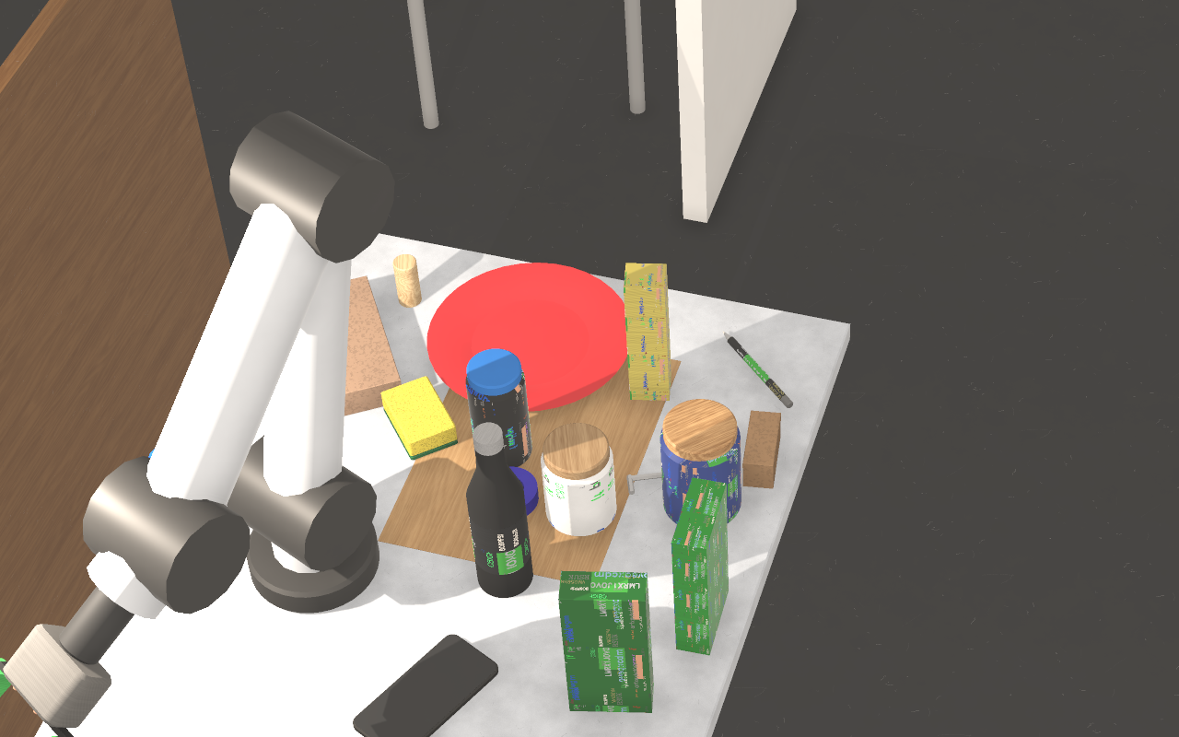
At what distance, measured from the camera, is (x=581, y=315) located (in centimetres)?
291.8

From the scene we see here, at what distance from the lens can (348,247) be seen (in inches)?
93.18

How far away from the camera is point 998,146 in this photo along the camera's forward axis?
4.428m

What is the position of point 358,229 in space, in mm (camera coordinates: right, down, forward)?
(-220, -132, 2367)

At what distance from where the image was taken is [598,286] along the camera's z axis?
2.937 metres

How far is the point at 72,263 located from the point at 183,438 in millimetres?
526

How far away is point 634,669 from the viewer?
8.132 ft

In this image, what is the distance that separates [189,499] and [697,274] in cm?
203.2

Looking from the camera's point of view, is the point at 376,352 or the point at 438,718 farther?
the point at 376,352

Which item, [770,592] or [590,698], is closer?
[590,698]

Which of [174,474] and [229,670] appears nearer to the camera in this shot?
[174,474]

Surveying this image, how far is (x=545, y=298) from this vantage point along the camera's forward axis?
294.1cm

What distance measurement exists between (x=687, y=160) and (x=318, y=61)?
33.52 inches

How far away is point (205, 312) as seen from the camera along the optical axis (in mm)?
3150

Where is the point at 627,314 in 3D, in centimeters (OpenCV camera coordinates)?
(4.2, -5.9, 272.6)

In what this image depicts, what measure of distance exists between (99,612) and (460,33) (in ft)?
8.355

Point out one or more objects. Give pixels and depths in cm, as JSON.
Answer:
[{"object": "phone", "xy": [428, 692], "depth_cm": 255.5}, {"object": "box", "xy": [700, 566], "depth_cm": 247.1}]

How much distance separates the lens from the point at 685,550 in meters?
2.459
